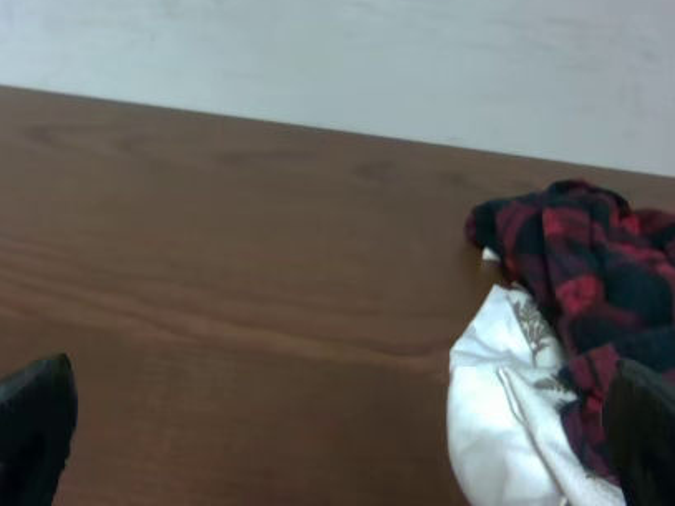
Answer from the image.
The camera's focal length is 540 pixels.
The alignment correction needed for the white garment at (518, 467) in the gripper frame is 0.085m to the right and 0.148m down.
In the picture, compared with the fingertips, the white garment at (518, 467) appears lower.
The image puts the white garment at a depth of 0.255m.
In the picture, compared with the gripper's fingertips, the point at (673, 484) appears lower.
